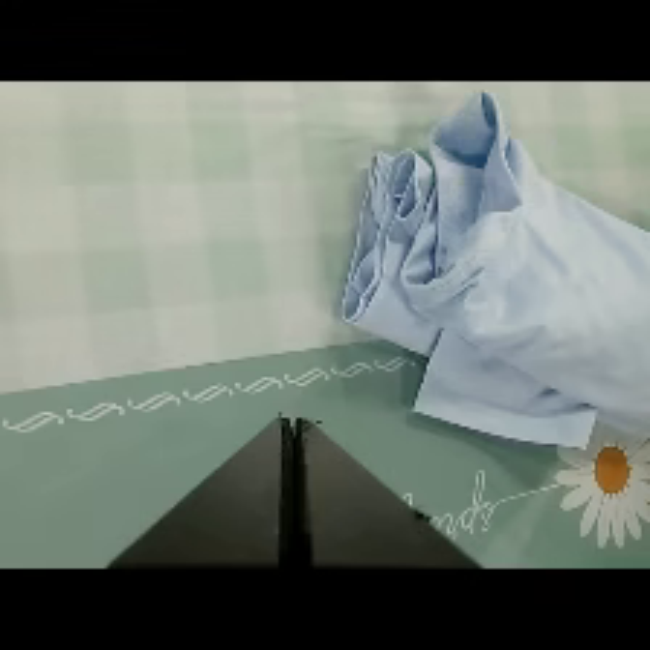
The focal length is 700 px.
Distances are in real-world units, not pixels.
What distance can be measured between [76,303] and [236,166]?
0.442 ft

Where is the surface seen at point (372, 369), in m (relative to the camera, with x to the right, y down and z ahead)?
(0.047, 0.023, 0.473)

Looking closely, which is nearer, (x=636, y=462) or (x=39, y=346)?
(x=39, y=346)

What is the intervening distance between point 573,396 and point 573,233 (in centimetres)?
10.7

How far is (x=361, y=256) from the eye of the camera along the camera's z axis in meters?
0.468

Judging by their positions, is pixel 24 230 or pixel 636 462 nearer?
pixel 24 230

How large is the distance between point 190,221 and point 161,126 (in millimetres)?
62

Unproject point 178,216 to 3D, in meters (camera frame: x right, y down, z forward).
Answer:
(-0.077, -0.074, 0.431)

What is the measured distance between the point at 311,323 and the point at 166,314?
0.096 meters

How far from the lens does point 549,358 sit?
42.8 cm

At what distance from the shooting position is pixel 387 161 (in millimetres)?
474

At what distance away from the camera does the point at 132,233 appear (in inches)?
16.46

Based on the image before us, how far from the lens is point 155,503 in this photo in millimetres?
405

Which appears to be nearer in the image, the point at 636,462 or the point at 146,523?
the point at 146,523

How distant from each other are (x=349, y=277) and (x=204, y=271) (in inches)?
3.84

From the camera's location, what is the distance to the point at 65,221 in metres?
0.403

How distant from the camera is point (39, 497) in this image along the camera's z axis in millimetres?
380

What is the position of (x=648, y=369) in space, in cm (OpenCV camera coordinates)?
(22.1, 2.2, 44.6)

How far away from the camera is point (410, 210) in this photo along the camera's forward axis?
0.436 meters

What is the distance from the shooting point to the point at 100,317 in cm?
40.5

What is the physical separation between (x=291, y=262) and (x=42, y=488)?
20.4 centimetres
